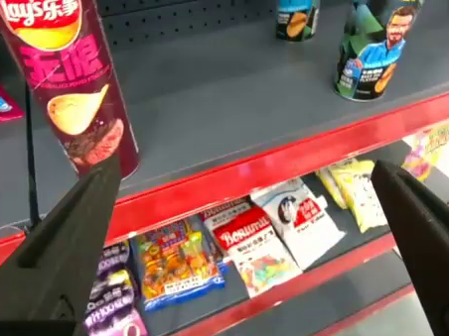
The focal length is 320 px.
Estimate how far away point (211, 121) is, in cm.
36.6
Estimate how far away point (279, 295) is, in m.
0.687
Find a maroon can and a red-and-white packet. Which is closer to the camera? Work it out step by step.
Maroon can: pixel (51, 29), depth ≈ 20.0 cm
Red-and-white packet: pixel (247, 238), depth ≈ 69.0 cm
Depths: 20.0 < 69.0
Answer: maroon can
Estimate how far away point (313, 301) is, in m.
1.046
